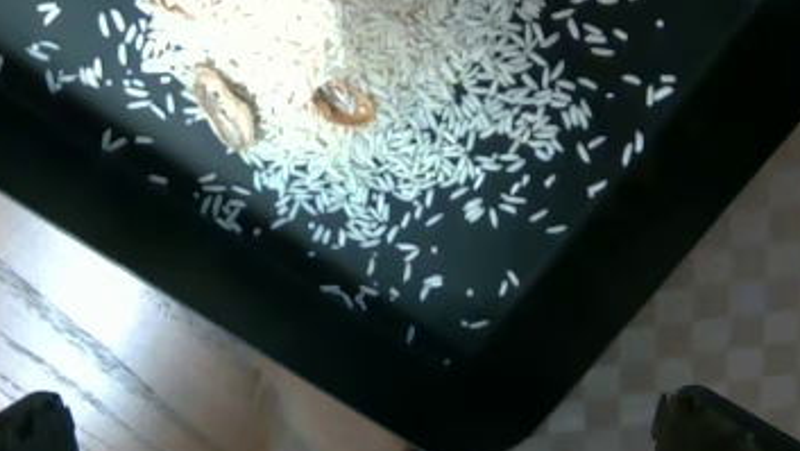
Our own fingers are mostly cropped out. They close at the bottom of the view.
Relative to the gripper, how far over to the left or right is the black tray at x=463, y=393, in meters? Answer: Roughly 0.033m right for the black tray at x=463, y=393.
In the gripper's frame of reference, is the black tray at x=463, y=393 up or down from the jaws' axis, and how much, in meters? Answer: You'd move 0.096m down.
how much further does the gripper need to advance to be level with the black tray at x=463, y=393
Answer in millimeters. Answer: 110mm ahead.
